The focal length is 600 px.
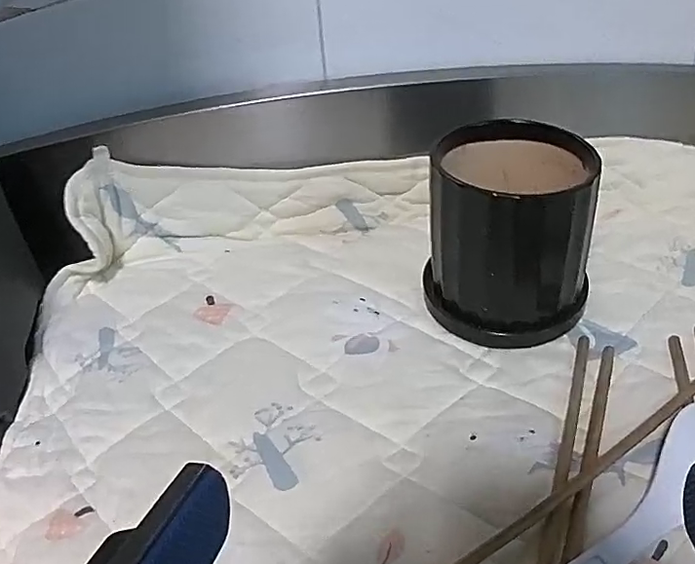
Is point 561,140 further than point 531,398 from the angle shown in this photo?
Yes

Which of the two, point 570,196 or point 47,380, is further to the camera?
point 47,380

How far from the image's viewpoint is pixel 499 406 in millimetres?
332

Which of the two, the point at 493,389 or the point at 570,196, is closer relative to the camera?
the point at 570,196

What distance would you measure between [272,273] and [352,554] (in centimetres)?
23.3

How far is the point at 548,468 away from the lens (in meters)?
0.294

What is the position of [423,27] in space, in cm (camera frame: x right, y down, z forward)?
(5.4, -19.9, 43.7)

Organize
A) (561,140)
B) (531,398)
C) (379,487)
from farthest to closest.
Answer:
(561,140) > (531,398) > (379,487)

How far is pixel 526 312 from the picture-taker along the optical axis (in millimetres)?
355

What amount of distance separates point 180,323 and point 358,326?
0.129 meters

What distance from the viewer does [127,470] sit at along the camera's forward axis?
0.326 meters

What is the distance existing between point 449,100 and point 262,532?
1.103ft

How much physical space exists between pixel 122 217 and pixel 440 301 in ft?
0.881

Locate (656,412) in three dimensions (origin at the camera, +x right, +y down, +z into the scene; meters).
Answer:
(0.177, 0.076, 0.309)

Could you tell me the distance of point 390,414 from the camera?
0.339 metres

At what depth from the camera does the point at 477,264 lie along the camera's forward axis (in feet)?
1.123

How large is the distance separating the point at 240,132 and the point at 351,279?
0.474ft

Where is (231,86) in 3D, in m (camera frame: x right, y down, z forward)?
(-0.096, -0.155, 0.458)

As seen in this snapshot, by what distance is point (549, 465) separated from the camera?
296 millimetres

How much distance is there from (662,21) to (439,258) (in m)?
0.301

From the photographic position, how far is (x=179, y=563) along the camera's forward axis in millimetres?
90

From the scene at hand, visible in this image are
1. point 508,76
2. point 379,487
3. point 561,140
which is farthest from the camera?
point 508,76

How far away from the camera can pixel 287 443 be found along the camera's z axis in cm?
33.1
